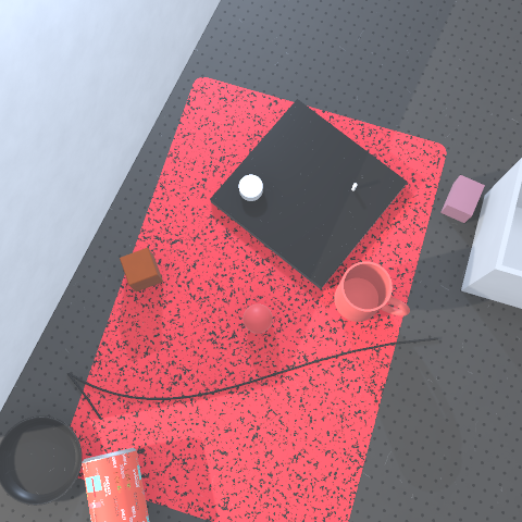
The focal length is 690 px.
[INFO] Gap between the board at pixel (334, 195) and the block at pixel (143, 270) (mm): 119
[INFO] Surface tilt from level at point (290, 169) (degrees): 0
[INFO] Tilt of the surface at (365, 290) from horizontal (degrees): 0
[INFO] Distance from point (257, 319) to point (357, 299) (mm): 156
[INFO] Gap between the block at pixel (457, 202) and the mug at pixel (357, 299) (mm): 153
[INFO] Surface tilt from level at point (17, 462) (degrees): 0
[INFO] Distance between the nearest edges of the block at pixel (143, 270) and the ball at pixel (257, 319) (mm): 132
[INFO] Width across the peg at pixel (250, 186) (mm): 36
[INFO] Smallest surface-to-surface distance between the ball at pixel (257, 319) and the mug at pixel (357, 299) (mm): 95
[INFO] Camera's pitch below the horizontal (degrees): 78
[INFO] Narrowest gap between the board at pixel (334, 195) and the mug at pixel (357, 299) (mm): 17
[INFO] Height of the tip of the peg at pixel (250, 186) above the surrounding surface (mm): 18
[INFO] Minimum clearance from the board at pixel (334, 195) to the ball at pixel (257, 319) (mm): 73
